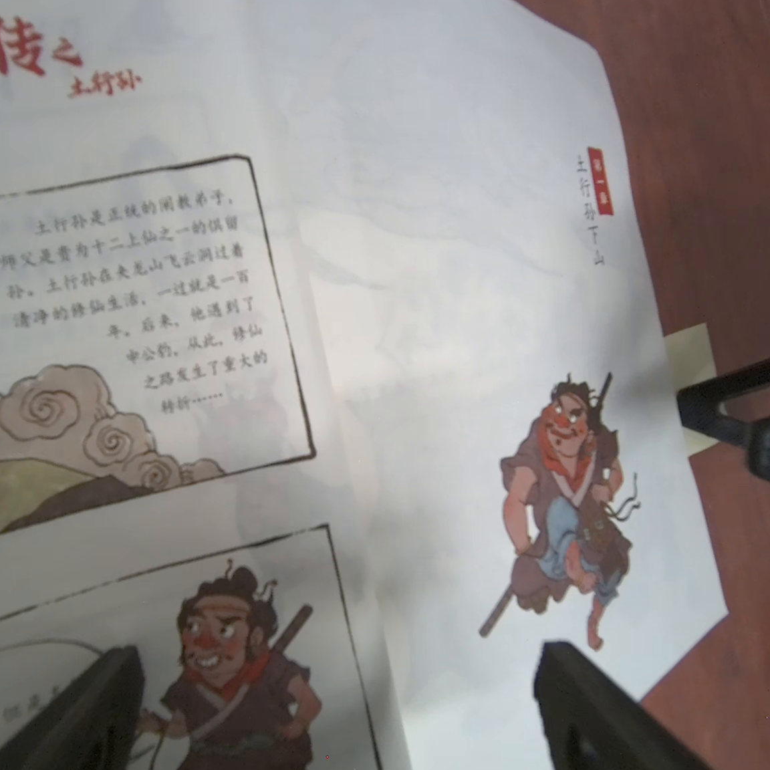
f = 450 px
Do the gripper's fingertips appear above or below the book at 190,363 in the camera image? In the camera image, the gripper's fingertips are below the book at 190,363.
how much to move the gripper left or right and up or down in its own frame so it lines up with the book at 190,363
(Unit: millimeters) Go 37 millimeters left and 47 millimeters up.
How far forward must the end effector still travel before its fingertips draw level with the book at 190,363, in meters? About 0.04 meters, forward only.
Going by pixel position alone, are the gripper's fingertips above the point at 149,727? Yes.
